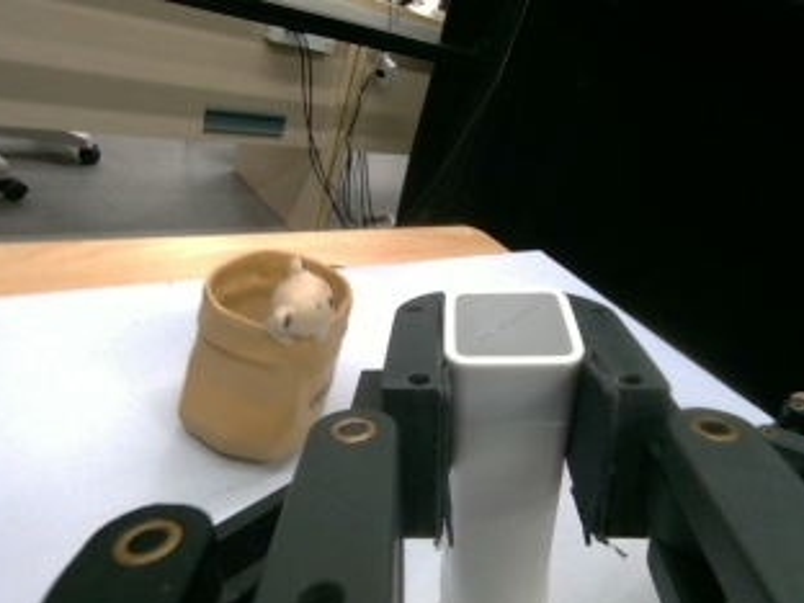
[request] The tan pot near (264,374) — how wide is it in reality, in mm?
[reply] 63 mm
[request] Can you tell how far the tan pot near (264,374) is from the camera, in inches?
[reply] 9.7 in
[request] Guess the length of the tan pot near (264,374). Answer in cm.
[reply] 10.7 cm
